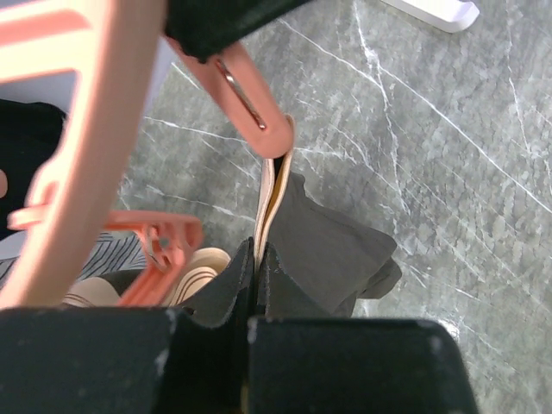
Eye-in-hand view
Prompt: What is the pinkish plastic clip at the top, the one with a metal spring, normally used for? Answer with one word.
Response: Holding

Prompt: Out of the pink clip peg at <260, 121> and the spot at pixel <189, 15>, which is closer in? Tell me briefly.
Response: The spot at pixel <189, 15> sits closer.

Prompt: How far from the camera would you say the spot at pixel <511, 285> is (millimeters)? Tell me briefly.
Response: Somewhere near 375 mm.

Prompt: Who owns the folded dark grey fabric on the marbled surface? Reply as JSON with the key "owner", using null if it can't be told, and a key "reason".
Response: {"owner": null, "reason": "The photo doesn't show who the fabric belongs to."}

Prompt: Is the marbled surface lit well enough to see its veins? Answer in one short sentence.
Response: Yes, the light is bright enough to see the pale veins clearly.

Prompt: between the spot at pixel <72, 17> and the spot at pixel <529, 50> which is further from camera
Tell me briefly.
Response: The spot at pixel <529, 50>, it's more distant.

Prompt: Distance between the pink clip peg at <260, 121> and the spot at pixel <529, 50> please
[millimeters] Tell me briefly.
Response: Just about 455 mm.

